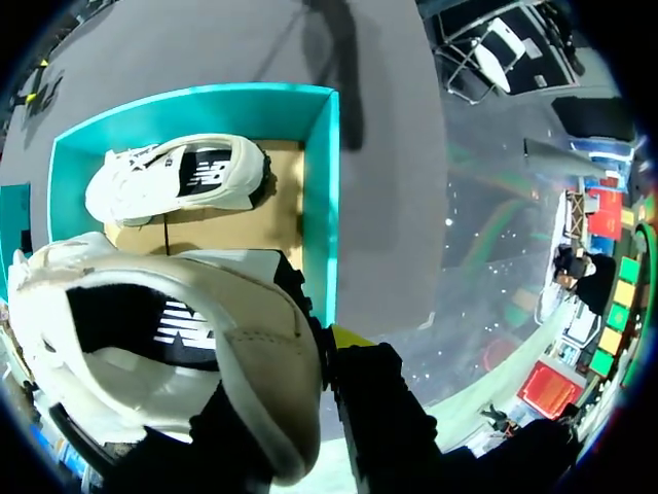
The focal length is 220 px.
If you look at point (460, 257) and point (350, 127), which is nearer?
point (350, 127)

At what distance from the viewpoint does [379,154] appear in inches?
12.92

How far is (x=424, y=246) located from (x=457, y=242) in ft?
3.64

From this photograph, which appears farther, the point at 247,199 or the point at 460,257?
the point at 460,257

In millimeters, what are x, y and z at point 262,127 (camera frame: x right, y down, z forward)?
(-72, -147, 234)

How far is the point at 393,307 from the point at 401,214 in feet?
0.57

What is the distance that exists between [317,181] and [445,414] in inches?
105.55

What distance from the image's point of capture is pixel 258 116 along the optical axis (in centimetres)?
20.3

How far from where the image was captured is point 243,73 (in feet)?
0.82

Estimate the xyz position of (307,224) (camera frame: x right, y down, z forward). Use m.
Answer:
(-0.017, -0.027, 0.276)

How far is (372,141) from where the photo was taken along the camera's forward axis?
0.32 metres

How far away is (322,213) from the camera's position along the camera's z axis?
0.20 metres

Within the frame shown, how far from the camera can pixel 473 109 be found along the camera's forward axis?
118.8 centimetres

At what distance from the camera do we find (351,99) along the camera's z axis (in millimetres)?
298

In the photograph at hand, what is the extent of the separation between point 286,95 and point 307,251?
0.613ft

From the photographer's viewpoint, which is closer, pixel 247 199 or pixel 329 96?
pixel 329 96

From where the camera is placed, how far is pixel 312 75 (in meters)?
0.28
